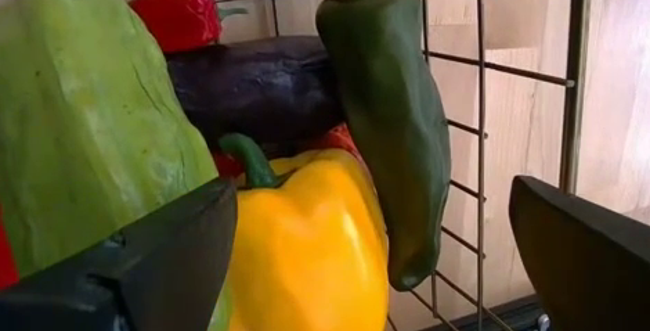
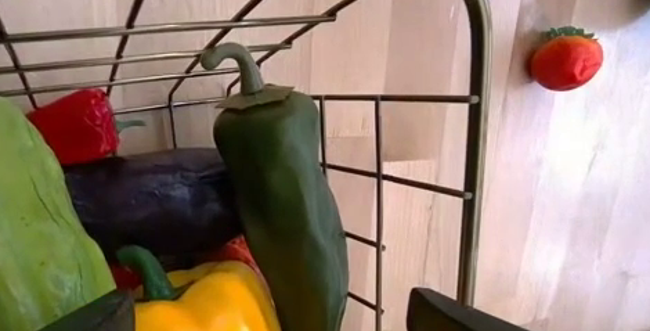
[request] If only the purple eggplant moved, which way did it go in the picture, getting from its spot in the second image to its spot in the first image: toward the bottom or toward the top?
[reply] Toward the top.
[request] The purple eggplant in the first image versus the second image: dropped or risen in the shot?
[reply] Risen.
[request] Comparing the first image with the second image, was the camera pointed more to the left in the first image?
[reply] Yes.
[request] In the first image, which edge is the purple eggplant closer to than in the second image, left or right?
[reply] Right.
